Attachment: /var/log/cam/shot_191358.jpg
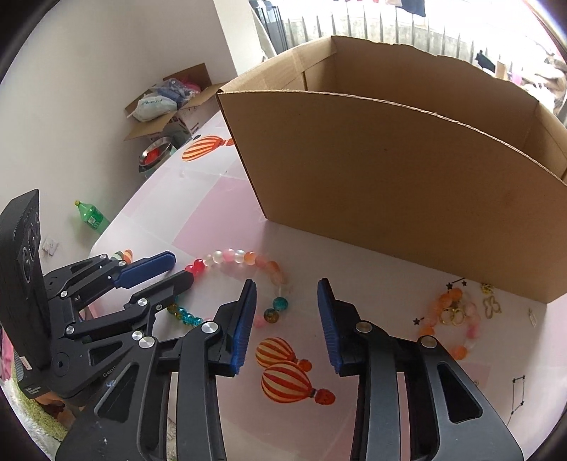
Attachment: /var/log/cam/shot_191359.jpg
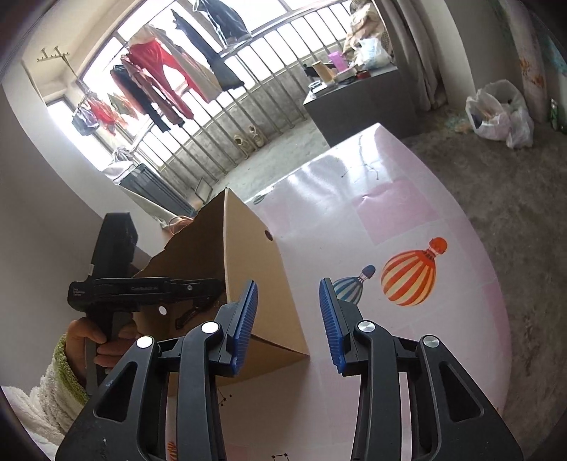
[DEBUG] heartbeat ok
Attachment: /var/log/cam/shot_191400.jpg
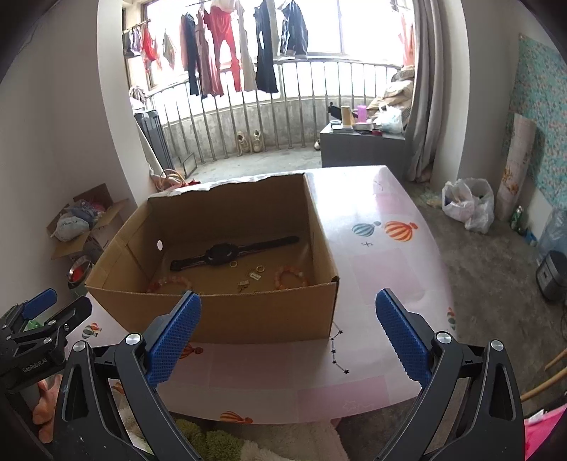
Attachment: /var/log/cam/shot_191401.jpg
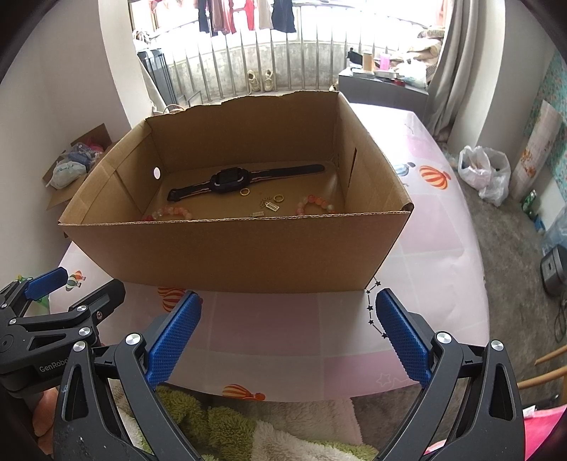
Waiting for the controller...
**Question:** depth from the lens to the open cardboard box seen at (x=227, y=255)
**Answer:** That's 15.1 cm.

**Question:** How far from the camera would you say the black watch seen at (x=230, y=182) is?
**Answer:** About 29.6 cm.

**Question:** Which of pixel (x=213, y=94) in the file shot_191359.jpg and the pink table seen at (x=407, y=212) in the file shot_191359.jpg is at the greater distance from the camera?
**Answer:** pixel (x=213, y=94) in the file shot_191359.jpg

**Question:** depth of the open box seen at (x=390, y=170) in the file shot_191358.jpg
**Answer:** Its depth is about 8.9 cm.

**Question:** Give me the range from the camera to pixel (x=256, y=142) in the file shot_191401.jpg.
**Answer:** About 30.8 cm.

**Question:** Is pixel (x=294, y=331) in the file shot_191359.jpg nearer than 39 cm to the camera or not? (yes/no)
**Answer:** Yes.

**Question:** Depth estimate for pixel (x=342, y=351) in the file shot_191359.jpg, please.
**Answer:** I'd estimate 6.9 cm.

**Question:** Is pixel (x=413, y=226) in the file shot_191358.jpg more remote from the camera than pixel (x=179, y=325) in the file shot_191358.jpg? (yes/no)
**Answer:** No.

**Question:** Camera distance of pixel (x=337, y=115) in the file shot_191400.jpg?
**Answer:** About 148.5 cm from the camera.

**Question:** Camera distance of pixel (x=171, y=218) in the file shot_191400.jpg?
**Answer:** It's about 37.3 cm away.

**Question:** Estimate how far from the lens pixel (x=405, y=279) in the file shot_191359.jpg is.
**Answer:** I'd say 18.9 cm.

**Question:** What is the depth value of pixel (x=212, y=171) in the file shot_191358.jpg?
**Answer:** Looks like 23.6 cm.

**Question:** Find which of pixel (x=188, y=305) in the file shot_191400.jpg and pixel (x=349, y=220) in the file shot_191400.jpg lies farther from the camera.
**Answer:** Pixel (x=349, y=220) in the file shot_191400.jpg lies farther out.

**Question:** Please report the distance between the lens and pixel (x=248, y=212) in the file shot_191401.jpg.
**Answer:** About 27.9 cm.

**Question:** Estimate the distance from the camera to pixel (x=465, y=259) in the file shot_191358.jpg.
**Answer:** Approximately 10.9 cm.

